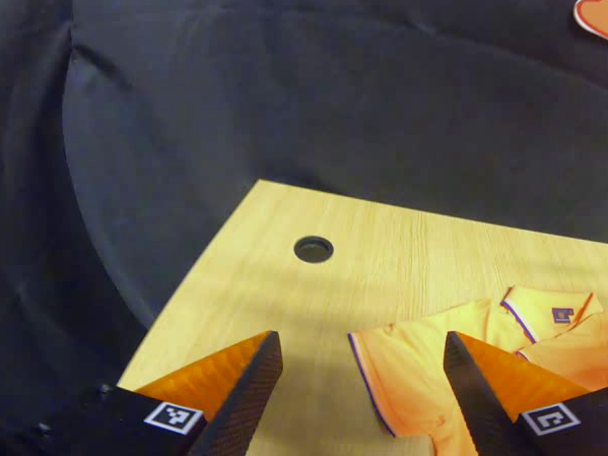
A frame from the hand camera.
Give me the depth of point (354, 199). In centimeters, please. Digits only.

56.5

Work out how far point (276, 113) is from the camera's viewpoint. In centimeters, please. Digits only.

47.4

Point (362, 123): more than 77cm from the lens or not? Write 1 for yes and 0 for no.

0

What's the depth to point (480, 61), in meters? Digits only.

0.308

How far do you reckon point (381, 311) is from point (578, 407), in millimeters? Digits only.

333

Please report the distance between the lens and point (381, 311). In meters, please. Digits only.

0.383

